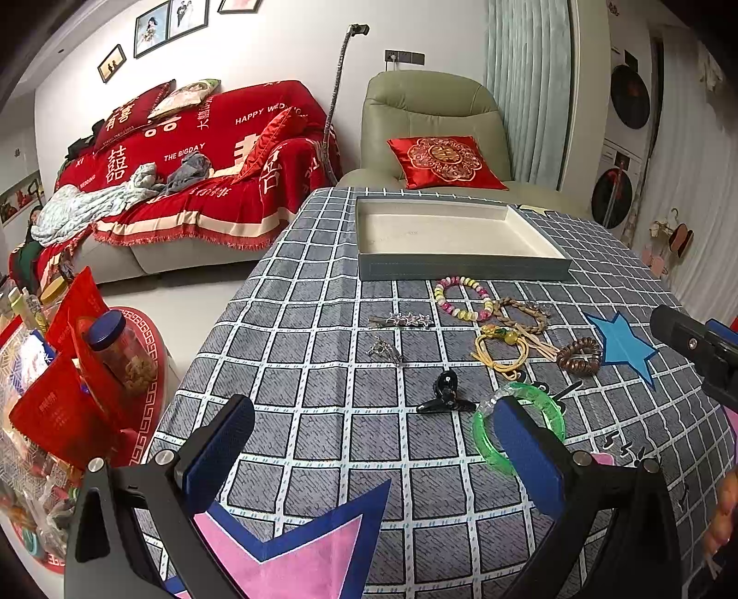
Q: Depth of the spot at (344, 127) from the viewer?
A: 150.7 centimetres.
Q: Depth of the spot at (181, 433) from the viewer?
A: 16.8 centimetres.
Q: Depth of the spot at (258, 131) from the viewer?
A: 126.0 centimetres.
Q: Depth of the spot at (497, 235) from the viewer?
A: 43.4 centimetres.
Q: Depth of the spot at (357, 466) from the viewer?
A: 16.7 centimetres.
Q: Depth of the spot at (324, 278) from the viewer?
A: 33.4 centimetres.
